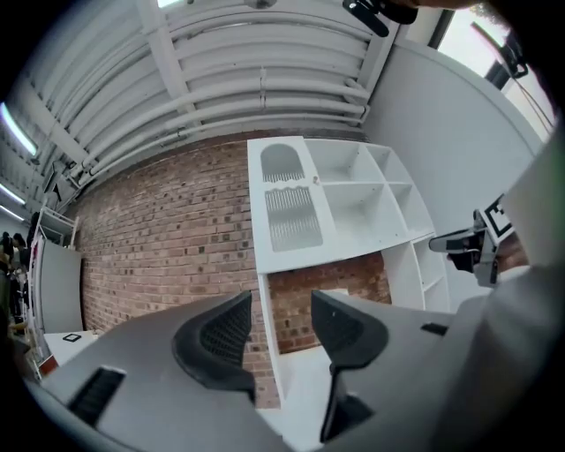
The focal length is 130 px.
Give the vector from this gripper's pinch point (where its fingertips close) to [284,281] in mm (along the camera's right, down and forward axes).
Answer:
(4, 260, 601)

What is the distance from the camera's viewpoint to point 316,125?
1237 millimetres

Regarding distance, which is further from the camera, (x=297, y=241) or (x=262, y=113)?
(x=262, y=113)

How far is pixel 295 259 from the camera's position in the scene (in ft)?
1.423

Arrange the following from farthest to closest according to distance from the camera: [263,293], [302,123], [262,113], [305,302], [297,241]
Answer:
1. [302,123]
2. [262,113]
3. [305,302]
4. [297,241]
5. [263,293]

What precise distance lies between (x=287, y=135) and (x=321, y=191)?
0.970m

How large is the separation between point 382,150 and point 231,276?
1.307 meters

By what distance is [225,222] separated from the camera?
2.674 ft

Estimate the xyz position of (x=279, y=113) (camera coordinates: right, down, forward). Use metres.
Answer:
(-0.029, -1.050, 1.035)

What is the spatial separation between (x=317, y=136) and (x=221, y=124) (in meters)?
0.932

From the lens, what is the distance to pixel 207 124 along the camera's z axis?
95.9 cm

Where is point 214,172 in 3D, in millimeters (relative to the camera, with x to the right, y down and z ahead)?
(-536, -419, 954)

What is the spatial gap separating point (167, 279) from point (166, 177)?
881 millimetres

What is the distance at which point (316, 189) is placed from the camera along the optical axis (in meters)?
0.531

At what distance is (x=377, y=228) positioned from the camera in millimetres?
704

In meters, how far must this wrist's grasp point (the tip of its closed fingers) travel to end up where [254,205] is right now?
0.422

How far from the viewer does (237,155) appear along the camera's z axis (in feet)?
3.359

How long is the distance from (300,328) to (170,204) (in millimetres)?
1225

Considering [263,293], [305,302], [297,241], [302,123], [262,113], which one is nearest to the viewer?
[263,293]

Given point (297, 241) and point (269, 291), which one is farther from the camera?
point (269, 291)

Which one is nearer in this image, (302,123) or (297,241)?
(297,241)

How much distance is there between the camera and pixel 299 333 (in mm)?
614

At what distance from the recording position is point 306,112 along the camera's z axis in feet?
3.489

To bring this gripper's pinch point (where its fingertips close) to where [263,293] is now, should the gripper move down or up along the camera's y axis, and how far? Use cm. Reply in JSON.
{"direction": "down", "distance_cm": 16.9}

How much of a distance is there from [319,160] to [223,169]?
0.724m

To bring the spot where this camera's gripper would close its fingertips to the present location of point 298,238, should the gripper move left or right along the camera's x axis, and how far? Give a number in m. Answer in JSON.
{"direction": "right", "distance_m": 0.049}

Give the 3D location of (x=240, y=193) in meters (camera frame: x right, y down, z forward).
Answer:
(-0.292, -0.220, 0.892)
